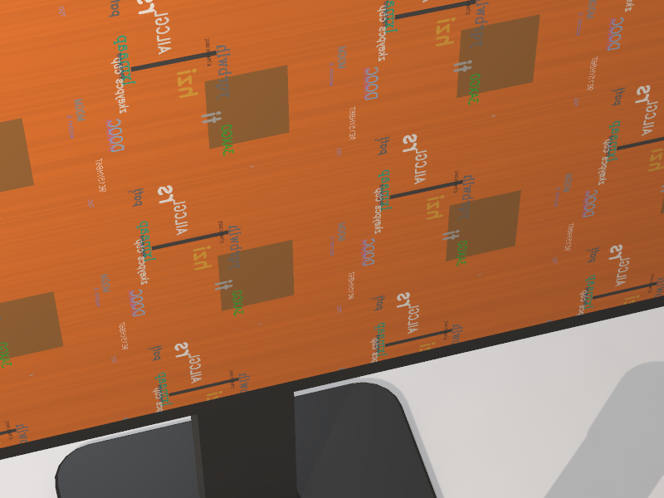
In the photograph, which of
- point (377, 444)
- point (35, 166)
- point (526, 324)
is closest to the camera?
point (35, 166)

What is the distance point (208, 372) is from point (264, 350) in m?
0.03

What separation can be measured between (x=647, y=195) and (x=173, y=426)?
350 millimetres

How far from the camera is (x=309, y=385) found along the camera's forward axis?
103.5 cm

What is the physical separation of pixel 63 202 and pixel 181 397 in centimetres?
17.6

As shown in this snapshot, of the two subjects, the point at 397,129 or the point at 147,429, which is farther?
the point at 147,429

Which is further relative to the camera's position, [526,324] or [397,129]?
[526,324]

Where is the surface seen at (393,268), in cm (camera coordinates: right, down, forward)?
(3.1, 1.0, 97.8)

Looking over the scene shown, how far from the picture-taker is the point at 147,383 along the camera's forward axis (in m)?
0.99

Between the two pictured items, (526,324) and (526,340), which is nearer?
(526,324)

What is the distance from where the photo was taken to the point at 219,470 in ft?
3.57

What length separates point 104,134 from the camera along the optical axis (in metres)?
0.85

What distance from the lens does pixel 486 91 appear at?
89.7cm

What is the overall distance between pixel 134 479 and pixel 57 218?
0.31 m

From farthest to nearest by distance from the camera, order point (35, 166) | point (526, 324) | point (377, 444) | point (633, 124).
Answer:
point (377, 444)
point (526, 324)
point (633, 124)
point (35, 166)

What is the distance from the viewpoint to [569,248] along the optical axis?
3.305ft

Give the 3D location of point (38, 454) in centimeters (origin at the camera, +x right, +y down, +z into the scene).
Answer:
(-18.2, 12.7, 117.6)

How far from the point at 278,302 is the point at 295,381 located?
0.07 meters

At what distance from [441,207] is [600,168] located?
85 millimetres

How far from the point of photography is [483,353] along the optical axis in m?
1.23

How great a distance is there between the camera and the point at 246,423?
3.484ft

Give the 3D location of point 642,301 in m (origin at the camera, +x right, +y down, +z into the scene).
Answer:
(0.174, 0.030, 1.064)

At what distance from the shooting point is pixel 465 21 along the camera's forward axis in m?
0.86
